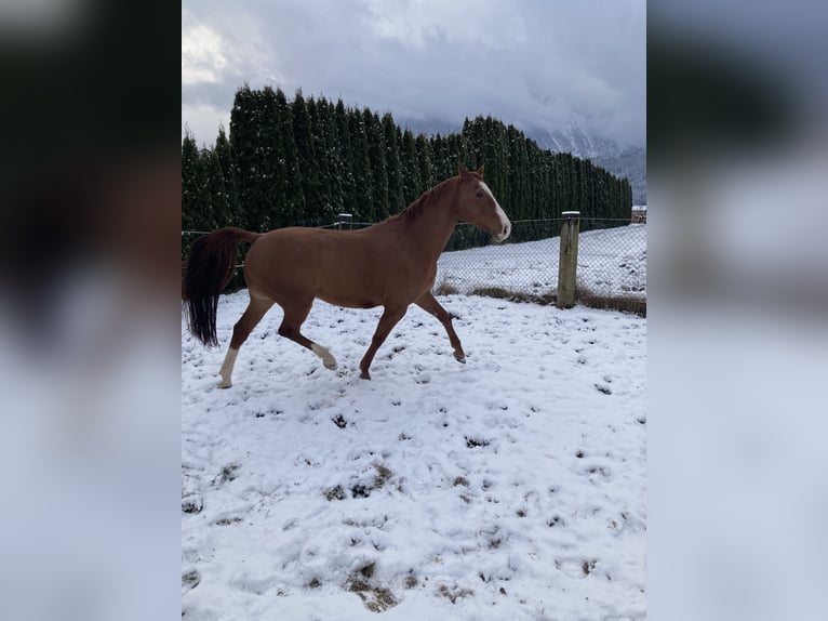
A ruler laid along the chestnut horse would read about 9 feet.
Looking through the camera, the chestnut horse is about 14 feet away.
